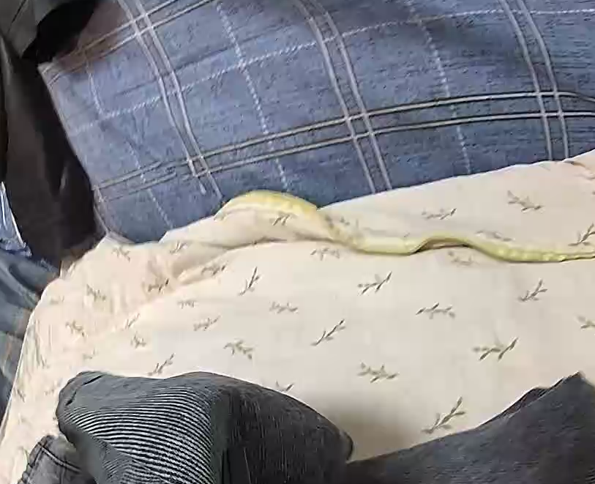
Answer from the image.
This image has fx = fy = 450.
Give a pixel on a blue plaid blanket, and its distance along the optical axis in meters.
x=419, y=59, 0.325 meters
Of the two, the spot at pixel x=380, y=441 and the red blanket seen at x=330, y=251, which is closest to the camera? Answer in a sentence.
This photo doesn't show any red blanket.
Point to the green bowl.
There isn't a green bowl in this view.
what is distance between the spot at pixel x=197, y=362 and the spot at pixel x=378, y=370
Report lengths in meters. Tell me briefly.
About 0.144 meters apart.
